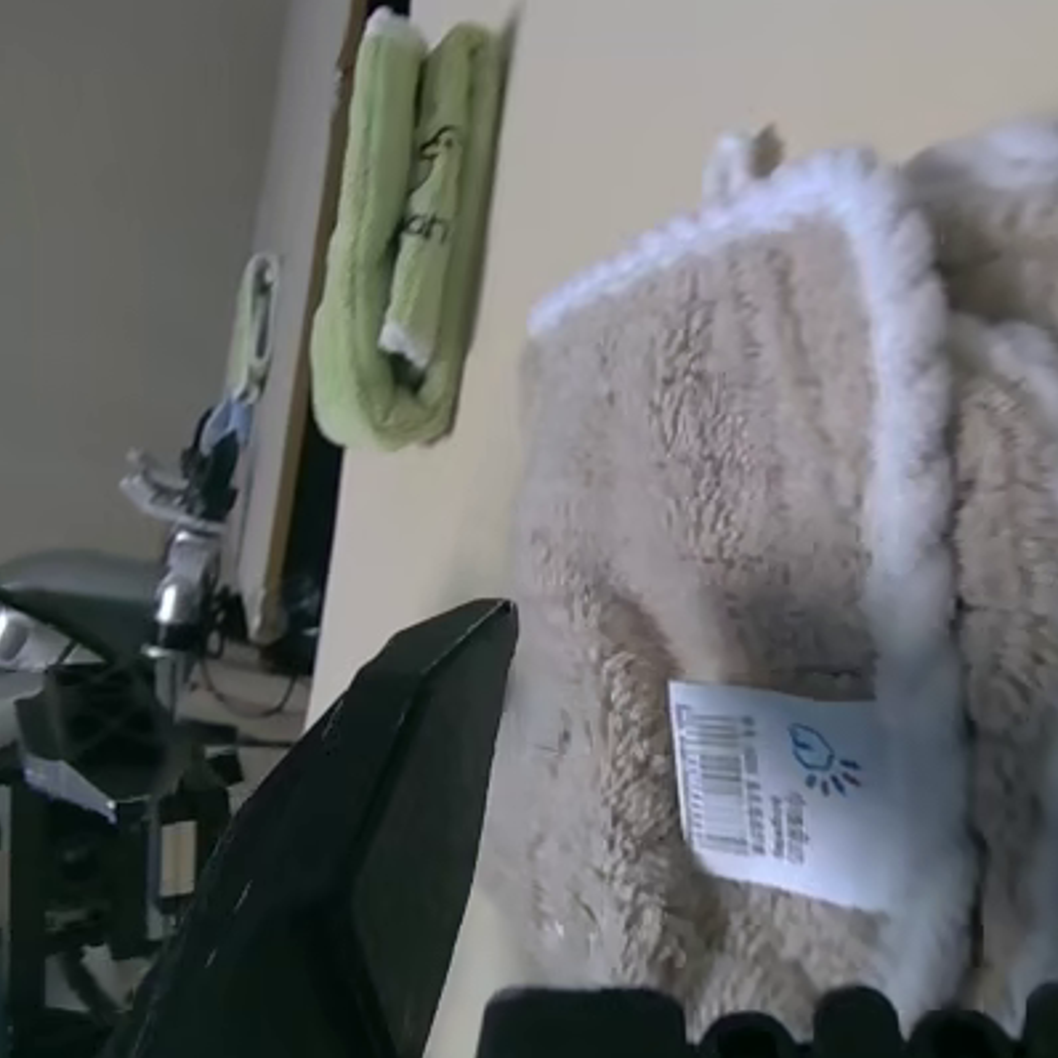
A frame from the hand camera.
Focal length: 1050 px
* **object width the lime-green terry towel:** 5.9 cm
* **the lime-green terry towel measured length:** 15.9 cm
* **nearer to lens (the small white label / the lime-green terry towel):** the small white label
